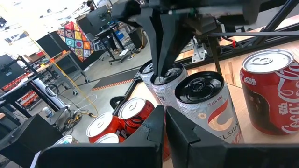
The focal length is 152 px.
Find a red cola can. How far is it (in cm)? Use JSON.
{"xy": [270, 88], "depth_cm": 18.5}
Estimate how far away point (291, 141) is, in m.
0.22
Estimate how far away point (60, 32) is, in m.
4.83
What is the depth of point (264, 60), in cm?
19.9
